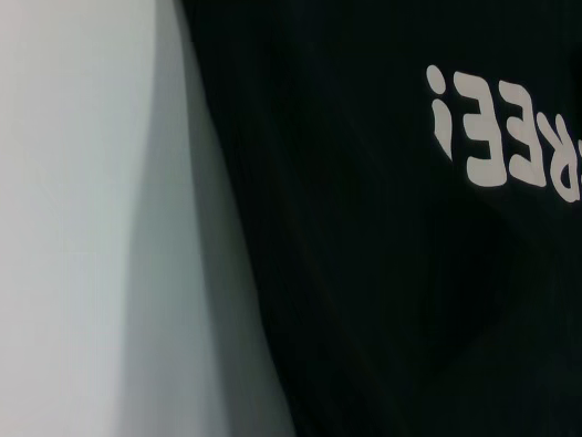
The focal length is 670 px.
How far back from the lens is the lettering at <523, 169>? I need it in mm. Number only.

330

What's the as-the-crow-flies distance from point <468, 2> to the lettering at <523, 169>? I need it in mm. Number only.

85

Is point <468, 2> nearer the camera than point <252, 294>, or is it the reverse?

point <252, 294>

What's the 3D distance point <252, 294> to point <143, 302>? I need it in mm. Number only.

39

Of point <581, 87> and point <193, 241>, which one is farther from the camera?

point <581, 87>

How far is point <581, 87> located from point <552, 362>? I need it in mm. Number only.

177

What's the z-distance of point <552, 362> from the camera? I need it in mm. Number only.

302

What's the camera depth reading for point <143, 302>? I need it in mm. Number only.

180

